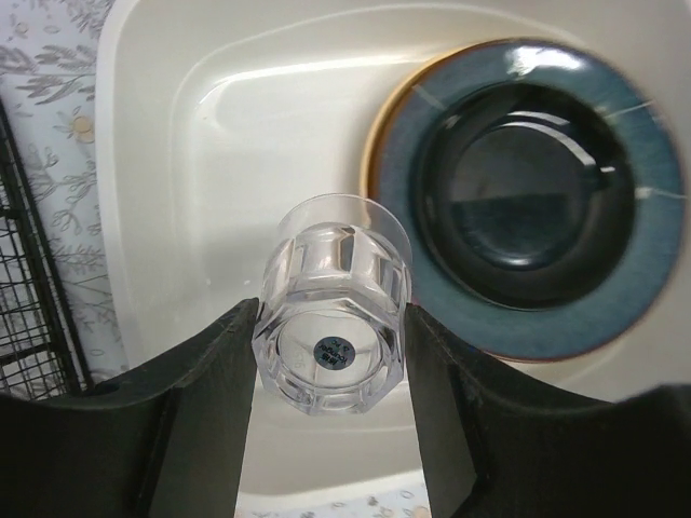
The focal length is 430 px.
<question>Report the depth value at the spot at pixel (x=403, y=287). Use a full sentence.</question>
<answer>The distance from the camera to the spot at pixel (x=403, y=287) is 5.7 in.</answer>
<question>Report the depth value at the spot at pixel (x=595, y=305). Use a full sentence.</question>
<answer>The distance from the camera to the spot at pixel (x=595, y=305) is 10.9 in.</answer>
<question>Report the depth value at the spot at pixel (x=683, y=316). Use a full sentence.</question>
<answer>The distance from the camera to the spot at pixel (x=683, y=316) is 10.8 in.</answer>
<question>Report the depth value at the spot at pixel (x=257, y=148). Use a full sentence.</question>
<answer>The distance from the camera to the spot at pixel (x=257, y=148) is 10.9 in.</answer>
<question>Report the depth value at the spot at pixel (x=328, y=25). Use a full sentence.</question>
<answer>The distance from the camera to the spot at pixel (x=328, y=25) is 10.2 in.</answer>
